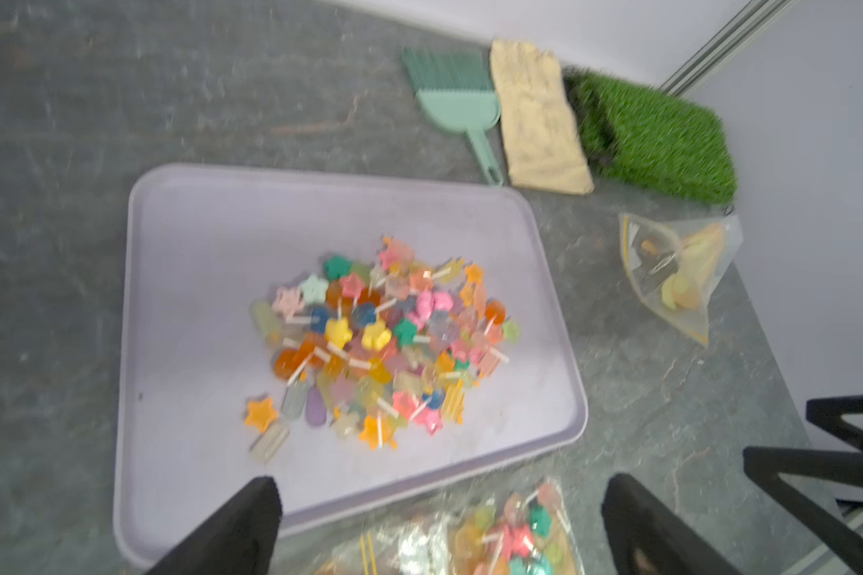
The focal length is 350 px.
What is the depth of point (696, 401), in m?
0.441
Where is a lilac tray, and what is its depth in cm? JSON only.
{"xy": [231, 232], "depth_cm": 29.6}
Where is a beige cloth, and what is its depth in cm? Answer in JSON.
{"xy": [546, 158], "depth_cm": 47.6}
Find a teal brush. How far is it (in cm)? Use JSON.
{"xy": [451, 82], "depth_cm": 45.5}
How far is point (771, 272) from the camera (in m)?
0.564
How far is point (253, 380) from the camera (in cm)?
26.6
